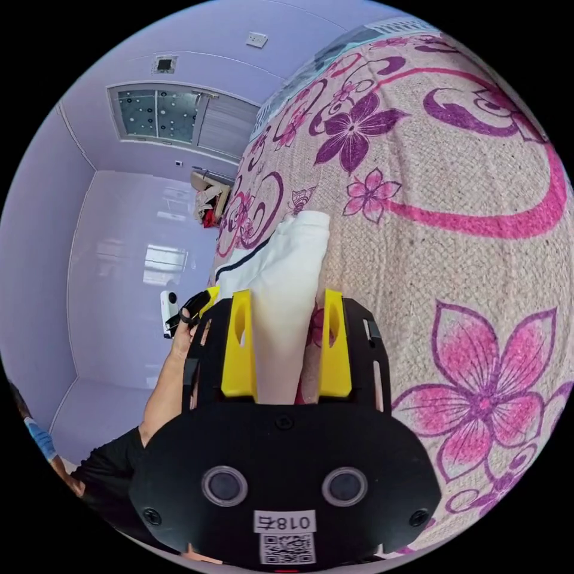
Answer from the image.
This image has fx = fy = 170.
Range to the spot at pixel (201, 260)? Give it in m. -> I'd say 2.336 m.
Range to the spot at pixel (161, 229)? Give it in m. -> I'd say 2.003 m.
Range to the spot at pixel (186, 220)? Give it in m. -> I'd say 2.160 m.
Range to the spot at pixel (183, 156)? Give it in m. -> I'd say 1.422 m.
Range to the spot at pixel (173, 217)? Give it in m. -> I'd say 2.057 m.
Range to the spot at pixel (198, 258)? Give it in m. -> I'd say 2.313 m.
